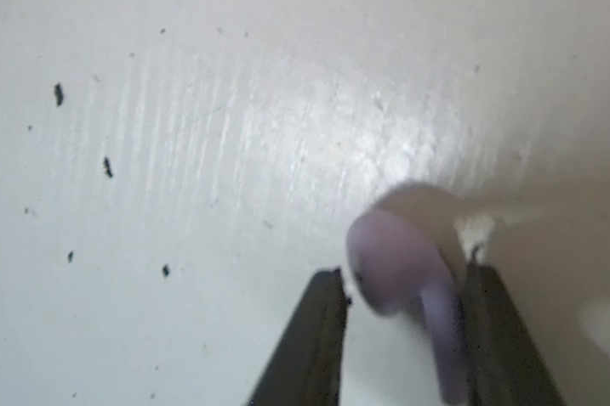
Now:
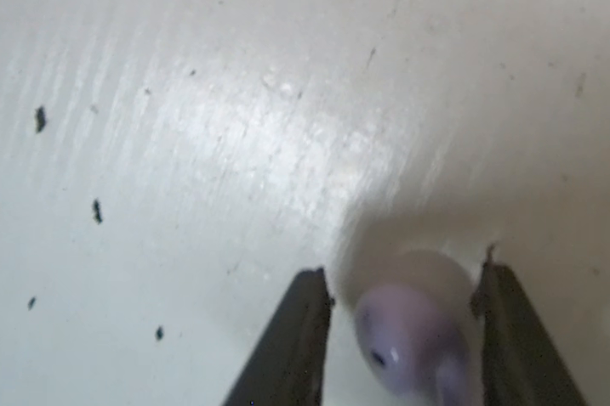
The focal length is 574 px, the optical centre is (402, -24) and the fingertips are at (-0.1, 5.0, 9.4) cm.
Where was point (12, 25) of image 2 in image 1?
[31, 18]
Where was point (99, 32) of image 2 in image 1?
[92, 10]
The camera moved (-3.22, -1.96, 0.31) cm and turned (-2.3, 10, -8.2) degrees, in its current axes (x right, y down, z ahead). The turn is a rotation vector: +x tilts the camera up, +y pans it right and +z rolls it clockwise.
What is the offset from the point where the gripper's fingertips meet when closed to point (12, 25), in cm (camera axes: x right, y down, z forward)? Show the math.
Same point in image 1: (31, 18)
Lens distortion: small
Corrected for the turn = (31, 18) rotated by (2.3, -10, 8.2) degrees = (-131, -70)
Disparity in x = -131 - 12 = -143 px
Pixels from centre = -131 - 402 = -533 px
Depth = (focal length × move right - pixels from centre × move ahead) / disparity = (574 × (-3.22) - (-533) × 0.31) / (-143) = (-1848.28 - (-165.23)) / (-143) = -1683.05 / (-143) = 11.8 cm
Right of the camera = (x - centre x) × depth / focal length = (12 - 402) × 11.8 / 574 = -8.0 cm
Down from the camera = (y - centre y) × depth / focal length = (25 - (-24)) × 11.8 / 574 = 1.0 cm
Offset = (right, down, depth) - fingertips = (-8.0, 1.0, 11.8) - (-0.1, 5.0, 9.4) = (-7.9, -4.0, 2.4) cm
Is that point where the fingertips would close? no
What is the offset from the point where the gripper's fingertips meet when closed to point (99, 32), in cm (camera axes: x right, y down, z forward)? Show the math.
Same point in image 1: (92, 10)
Lens distortion: small
Corrected for the turn = (92, 10) rotated by (2.3, -10, 8.2) degrees = (-52, -68)
Disparity in x = -52 - 99 = -151 px
Pixels from centre = -52 - 402 = -454 px
Depth = (focal length × move right - pixels from centre × move ahead) / disparity = (574 × (-3.22) - (-454) × 0.31) / (-151) = (-1848.28 - (-140.74)) / (-151) = -1707.54 / (-151) = 11.3 cm
Right of the camera = (x - centre x) × depth / focal length = (99 - 402) × 11.3 / 574 = -6.0 cm
Down from the camera = (y - centre y) × depth / focal length = (32 - (-24)) × 11.3 / 574 = 1.1 cm
Offset = (right, down, depth) - fingertips = (-6.0, 1.1, 11.3) - (-0.1, 5.0, 9.4) = (-5.9, -3.9, 1.9) cm
Is that point where the fingertips would close? no
